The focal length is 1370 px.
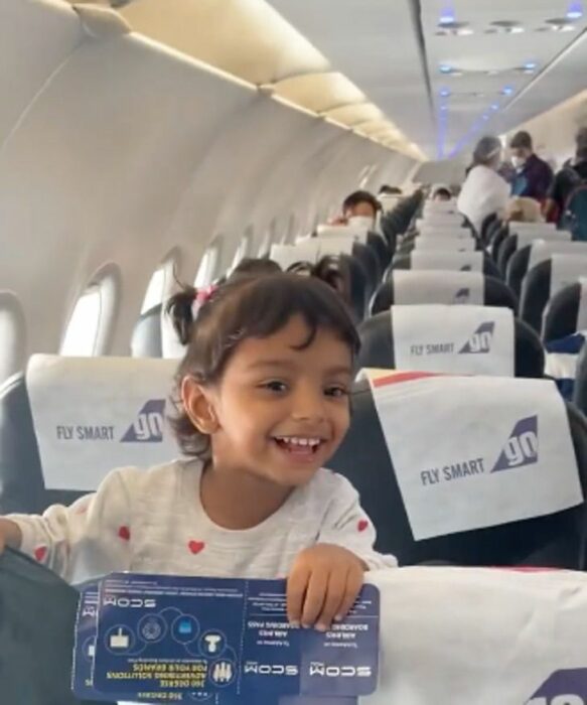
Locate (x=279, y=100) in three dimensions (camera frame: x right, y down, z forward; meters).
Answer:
(-0.08, -1.50, 8.12)

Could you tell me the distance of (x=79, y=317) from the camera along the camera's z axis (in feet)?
19.1

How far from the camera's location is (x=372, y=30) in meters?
5.69

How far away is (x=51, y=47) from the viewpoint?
356 centimetres

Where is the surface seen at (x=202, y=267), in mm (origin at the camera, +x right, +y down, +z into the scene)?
(-553, -519, 8352)

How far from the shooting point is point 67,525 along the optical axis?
193 centimetres

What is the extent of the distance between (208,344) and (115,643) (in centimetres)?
80

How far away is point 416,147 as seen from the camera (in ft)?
81.0

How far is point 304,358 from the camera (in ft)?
6.13

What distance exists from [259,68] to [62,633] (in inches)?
231

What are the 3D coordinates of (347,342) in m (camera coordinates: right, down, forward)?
(0.08, -0.01, 1.92)

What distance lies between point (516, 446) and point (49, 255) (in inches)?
96.1

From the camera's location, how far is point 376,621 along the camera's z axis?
48.5 inches

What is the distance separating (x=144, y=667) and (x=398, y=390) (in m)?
1.37

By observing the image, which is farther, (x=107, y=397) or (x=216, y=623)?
(x=107, y=397)

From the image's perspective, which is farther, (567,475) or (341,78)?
(341,78)

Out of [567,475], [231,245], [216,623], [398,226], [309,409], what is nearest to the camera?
[216,623]

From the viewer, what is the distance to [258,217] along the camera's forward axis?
10.3 metres

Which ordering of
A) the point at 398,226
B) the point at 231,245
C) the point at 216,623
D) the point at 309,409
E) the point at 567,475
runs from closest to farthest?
1. the point at 216,623
2. the point at 309,409
3. the point at 567,475
4. the point at 231,245
5. the point at 398,226

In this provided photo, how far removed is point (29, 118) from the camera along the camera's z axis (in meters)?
3.91

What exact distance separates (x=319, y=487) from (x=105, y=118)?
9.37ft

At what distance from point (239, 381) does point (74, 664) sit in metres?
0.72
